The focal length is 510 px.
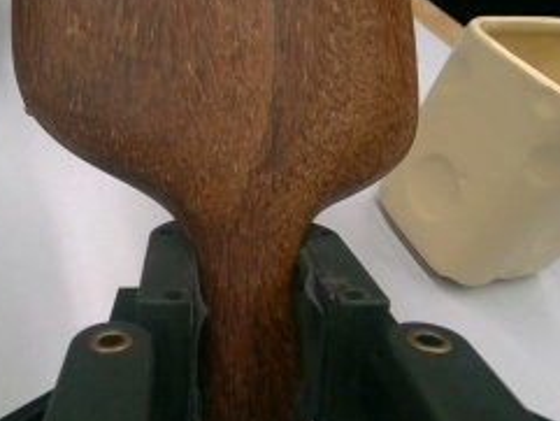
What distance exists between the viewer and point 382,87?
10.1 centimetres

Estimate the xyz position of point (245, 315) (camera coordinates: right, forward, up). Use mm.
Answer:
(-6, 87, -18)

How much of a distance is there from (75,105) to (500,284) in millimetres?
262

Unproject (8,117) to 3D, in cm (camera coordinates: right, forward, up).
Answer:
(-16.0, 27.7, 5.5)

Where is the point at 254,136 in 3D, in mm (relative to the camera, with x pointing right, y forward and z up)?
(-5, 93, 14)

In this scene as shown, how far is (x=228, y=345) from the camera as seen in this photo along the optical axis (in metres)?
0.09

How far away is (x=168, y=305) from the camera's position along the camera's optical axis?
7.3 centimetres

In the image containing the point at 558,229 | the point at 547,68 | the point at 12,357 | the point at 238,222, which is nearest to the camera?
the point at 238,222

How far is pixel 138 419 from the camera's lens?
0.05 m

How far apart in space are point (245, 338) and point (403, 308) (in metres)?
0.19

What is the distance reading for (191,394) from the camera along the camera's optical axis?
73mm

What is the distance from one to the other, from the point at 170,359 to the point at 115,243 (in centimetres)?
17.5

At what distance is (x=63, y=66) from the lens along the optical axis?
87mm

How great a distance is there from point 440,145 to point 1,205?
21.6 centimetres

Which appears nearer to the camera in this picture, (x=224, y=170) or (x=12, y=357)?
(x=224, y=170)

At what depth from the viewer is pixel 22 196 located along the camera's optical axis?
239 millimetres

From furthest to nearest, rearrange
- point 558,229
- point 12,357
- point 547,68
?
1. point 547,68
2. point 558,229
3. point 12,357

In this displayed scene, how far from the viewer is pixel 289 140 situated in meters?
0.10

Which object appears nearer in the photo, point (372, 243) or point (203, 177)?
point (203, 177)

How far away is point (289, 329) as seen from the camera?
8.9 centimetres

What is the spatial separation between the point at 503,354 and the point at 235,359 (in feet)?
0.68

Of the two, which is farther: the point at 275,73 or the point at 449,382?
the point at 275,73
